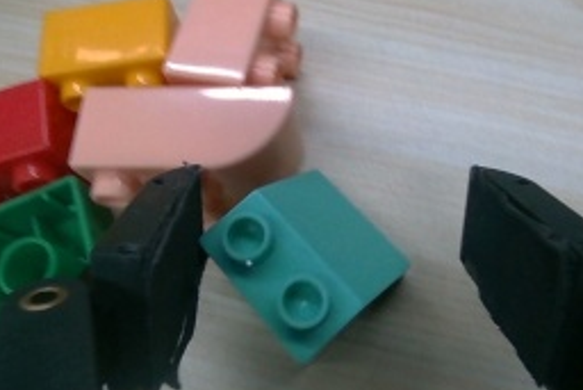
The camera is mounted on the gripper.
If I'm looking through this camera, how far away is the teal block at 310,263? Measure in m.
about 0.092 m
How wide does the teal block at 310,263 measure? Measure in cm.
about 2.7 cm
